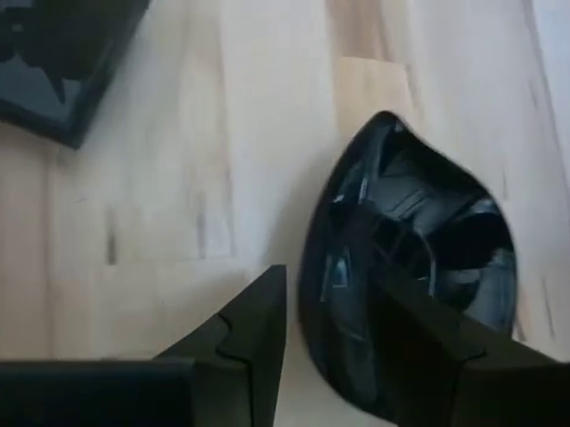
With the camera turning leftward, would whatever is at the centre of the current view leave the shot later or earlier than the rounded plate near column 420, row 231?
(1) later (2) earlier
(1)
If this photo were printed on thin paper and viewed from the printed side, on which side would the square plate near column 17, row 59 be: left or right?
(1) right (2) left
(2)
